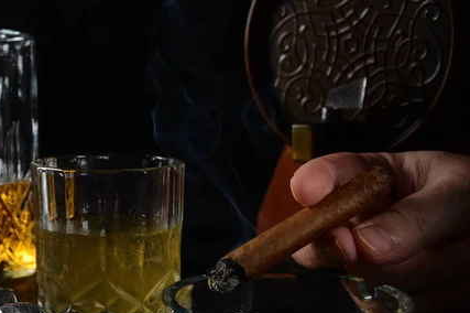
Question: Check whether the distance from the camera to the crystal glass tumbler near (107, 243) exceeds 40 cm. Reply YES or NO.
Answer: YES

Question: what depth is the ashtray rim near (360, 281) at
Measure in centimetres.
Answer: 69

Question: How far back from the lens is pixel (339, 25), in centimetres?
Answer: 90

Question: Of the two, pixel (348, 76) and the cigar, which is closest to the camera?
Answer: cigar

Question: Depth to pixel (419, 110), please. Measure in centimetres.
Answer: 89

